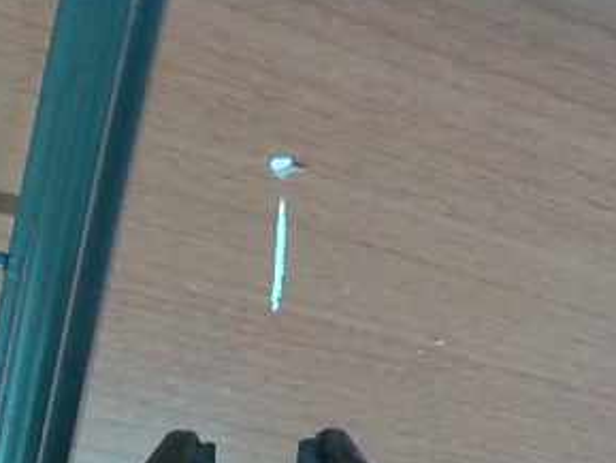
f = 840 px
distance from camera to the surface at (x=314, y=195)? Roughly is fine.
7 inches
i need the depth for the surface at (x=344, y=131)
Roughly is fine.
7 inches
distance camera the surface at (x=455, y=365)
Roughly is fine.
7 inches
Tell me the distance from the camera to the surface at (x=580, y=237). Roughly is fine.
7 inches
